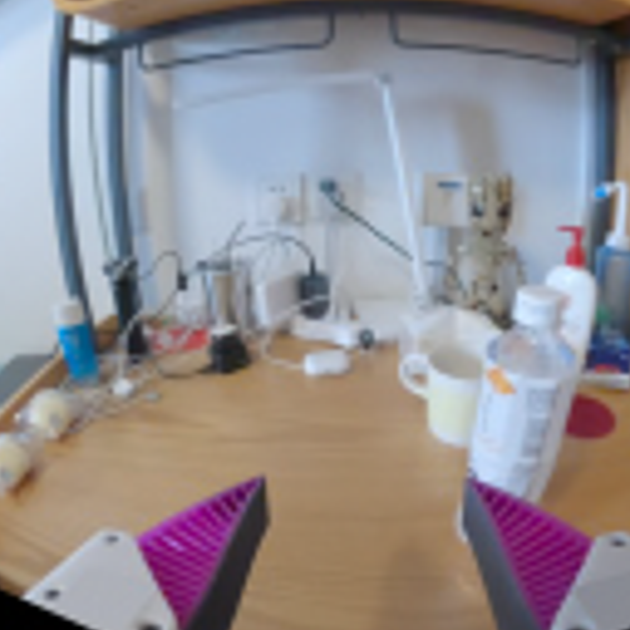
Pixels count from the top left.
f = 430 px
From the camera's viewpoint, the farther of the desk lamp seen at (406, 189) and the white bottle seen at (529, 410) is the desk lamp.
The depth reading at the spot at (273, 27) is 58.7 cm.
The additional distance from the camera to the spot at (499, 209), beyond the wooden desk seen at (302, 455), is 10.2 cm.
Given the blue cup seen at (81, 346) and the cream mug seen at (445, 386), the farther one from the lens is the blue cup.
